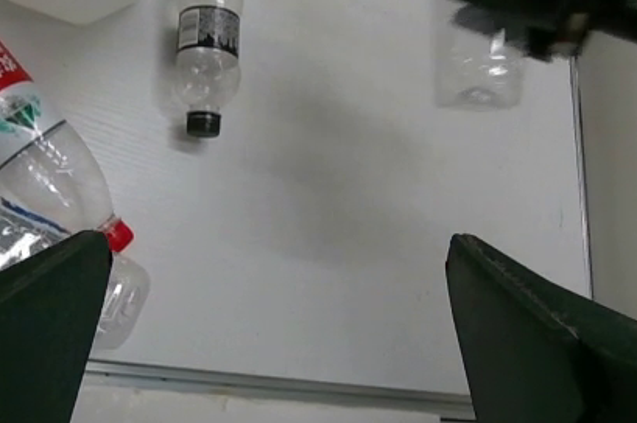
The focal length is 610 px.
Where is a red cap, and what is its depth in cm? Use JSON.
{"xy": [123, 240], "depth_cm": 46.8}
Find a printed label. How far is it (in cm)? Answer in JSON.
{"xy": [209, 27], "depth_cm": 53.9}
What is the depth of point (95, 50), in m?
0.531
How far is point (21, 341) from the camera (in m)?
0.104
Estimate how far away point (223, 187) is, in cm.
57.5
